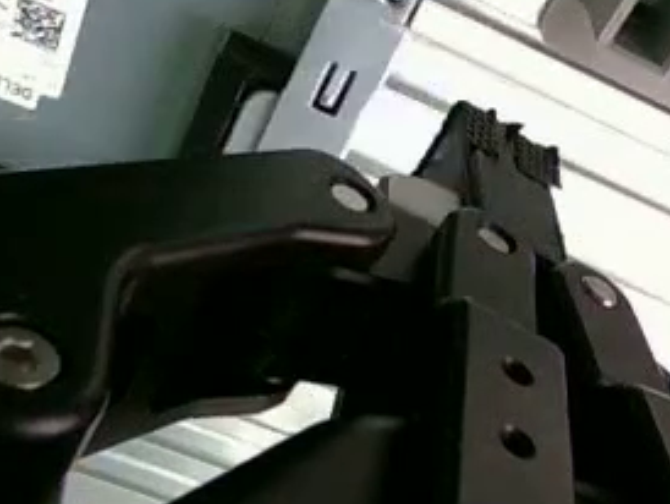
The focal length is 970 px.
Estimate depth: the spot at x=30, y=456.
Approximately 7.1 centimetres.
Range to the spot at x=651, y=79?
Approximately 35.7 centimetres.
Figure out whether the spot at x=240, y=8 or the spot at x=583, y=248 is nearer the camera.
The spot at x=240, y=8.
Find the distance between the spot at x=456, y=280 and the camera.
Approximately 10.8 centimetres.
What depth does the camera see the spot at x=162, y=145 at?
Approximately 22.0 centimetres.
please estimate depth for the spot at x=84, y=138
Approximately 22.1 centimetres.
